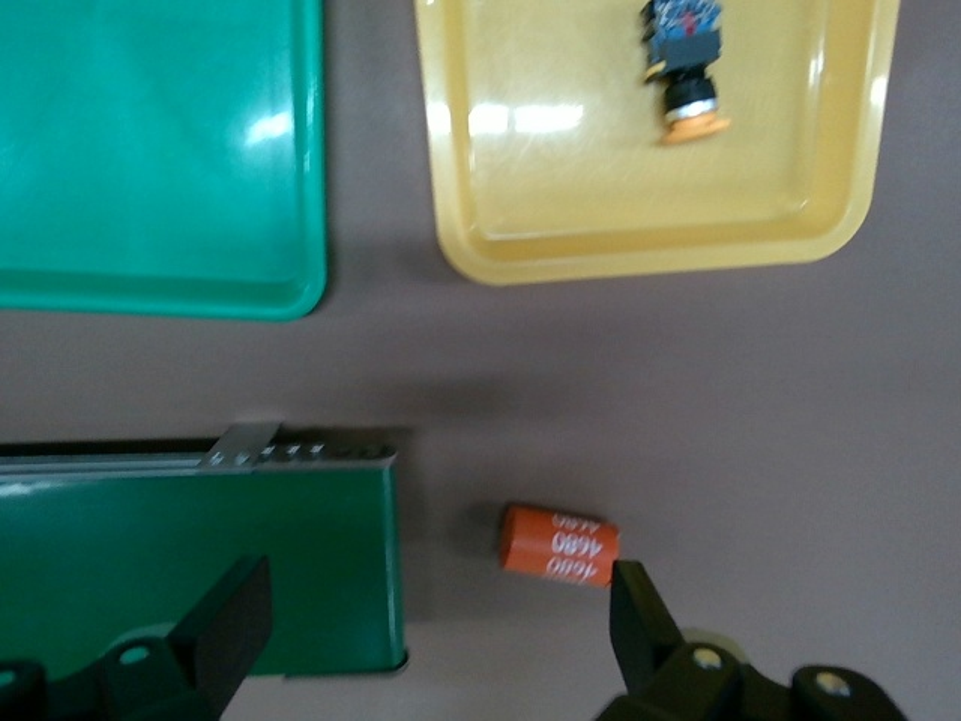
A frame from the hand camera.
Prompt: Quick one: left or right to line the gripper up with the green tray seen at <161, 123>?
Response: left

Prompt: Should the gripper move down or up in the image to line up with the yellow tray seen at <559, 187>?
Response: up

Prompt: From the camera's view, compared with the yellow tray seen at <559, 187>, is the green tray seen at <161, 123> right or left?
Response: left

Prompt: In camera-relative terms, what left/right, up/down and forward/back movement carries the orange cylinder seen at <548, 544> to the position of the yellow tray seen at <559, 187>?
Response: right by 0.003 m, up by 0.236 m, back by 0.035 m

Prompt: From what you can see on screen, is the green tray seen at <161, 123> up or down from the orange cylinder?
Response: up

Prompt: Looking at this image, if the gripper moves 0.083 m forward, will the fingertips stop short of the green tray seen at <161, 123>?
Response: yes

